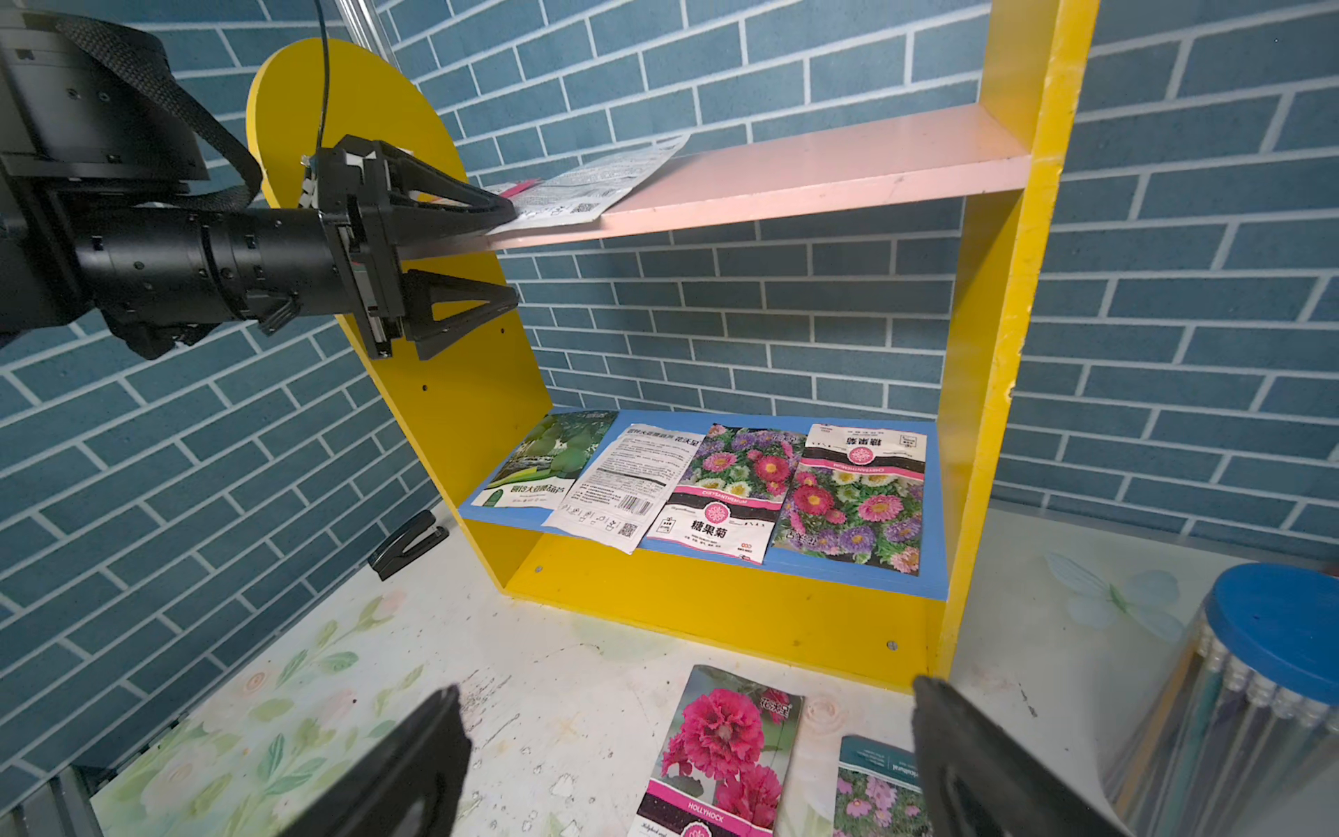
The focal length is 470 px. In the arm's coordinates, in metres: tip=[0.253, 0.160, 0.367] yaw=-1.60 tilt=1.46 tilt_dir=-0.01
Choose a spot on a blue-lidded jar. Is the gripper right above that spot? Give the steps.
Blue-lidded jar: at (1211, 730)
Spot straight below the gripper: below the image
Error right in the image ≈ 0.253 m
Error up in the image ≈ 0.081 m
Image right, in the arm's axes = (cos(yaw), sin(yaw)) = (cos(-1.60), sin(-1.60)) = (-0.029, -1.000)
Image up, in the arm's axes = (-sin(yaw), cos(yaw)) = (1.000, -0.029)
Move = error right × image right + error up × image up = 0.253 × (-0.029, -1.000) + 0.081 × (1.000, -0.029) = (0.074, -0.255) m
New position = tip + move = (0.253, 0.160) + (0.074, -0.255) = (0.327, -0.095) m
Distance to move = √(0.074² + (-0.255)²) = 0.266 m
Lined up (within 0.02 m)? 0.266 ≥ 0.02, so no
